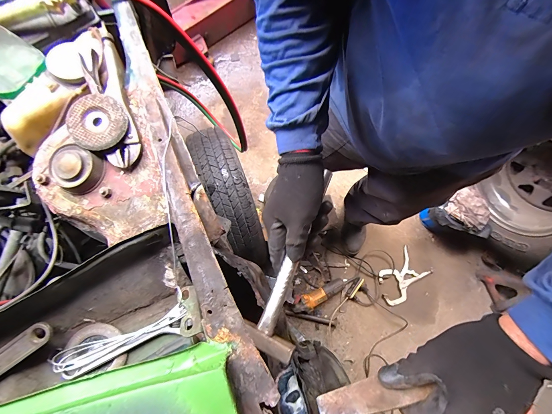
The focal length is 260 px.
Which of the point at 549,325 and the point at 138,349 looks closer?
the point at 549,325

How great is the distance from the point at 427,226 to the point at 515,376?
1.174m

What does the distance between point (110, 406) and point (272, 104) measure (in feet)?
1.253

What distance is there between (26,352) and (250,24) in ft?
6.298

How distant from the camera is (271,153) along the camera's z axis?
1.440 meters

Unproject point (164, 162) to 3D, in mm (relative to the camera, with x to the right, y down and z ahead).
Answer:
(-154, -61, 361)

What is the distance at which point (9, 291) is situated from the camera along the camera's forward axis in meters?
0.554

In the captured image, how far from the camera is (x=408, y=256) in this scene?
4.195 ft

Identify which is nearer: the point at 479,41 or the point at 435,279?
the point at 479,41

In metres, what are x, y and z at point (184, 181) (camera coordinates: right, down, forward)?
(-0.125, -0.035, 0.357)

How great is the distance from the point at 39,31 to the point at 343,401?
779 mm

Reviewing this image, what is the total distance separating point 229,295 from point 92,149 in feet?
0.935

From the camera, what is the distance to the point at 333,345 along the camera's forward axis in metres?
1.210

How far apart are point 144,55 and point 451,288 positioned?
1.480 m

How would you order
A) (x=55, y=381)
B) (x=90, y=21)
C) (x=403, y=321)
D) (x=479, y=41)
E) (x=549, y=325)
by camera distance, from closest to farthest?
(x=479, y=41) < (x=549, y=325) < (x=55, y=381) < (x=90, y=21) < (x=403, y=321)

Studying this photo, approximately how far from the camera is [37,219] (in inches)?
18.44

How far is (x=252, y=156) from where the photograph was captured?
142.3 cm

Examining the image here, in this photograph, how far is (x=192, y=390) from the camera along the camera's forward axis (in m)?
0.256

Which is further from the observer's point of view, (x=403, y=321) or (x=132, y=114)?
(x=403, y=321)

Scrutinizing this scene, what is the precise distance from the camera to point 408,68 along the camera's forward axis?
27.4cm

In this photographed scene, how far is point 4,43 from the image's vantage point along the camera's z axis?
42.2 cm

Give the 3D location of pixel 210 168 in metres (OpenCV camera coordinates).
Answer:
(-0.190, -0.112, 0.757)

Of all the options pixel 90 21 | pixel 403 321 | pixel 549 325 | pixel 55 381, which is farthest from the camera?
pixel 403 321
